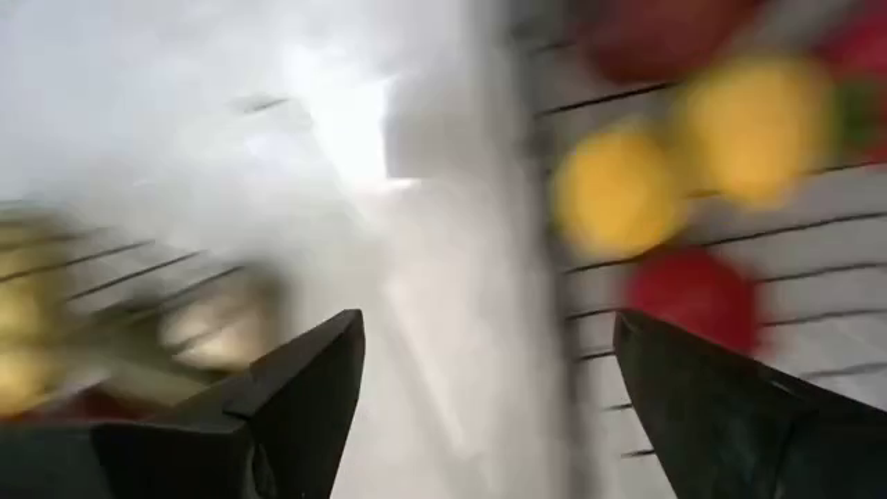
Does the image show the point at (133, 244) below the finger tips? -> No
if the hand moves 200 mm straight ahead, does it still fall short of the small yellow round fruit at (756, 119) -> No
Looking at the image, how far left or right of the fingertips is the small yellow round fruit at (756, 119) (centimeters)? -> 11.2 cm right
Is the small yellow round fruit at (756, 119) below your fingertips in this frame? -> No
